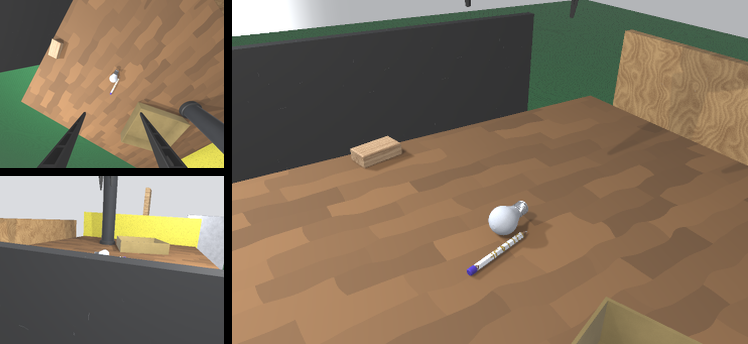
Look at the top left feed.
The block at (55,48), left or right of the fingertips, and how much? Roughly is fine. Left 21 cm
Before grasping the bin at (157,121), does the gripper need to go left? No
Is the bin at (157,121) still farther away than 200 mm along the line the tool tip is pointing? Yes
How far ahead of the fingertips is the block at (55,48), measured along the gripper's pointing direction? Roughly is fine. ~22 cm
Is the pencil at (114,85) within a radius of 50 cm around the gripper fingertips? Yes
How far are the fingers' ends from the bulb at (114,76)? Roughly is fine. ~21 cm
